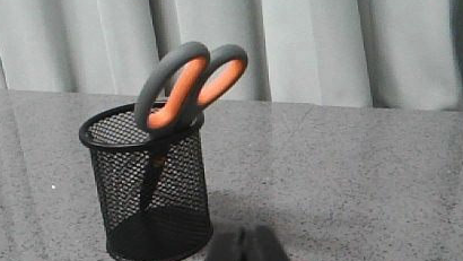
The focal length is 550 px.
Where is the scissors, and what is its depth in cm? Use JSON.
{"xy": [192, 93], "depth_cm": 34.4}
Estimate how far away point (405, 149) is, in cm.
54.1
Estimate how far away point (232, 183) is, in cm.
50.6
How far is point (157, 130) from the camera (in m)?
0.357
